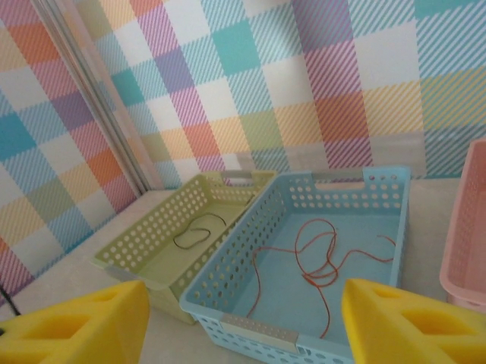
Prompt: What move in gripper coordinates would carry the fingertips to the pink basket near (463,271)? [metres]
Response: right: 0.238m, down: 0.152m, forward: 0.176m

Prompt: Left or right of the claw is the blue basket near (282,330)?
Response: right

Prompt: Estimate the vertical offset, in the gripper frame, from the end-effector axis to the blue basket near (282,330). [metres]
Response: down: 0.151m

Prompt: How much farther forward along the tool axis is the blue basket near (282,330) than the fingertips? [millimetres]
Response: 103mm

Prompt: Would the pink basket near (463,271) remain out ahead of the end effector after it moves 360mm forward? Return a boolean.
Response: false

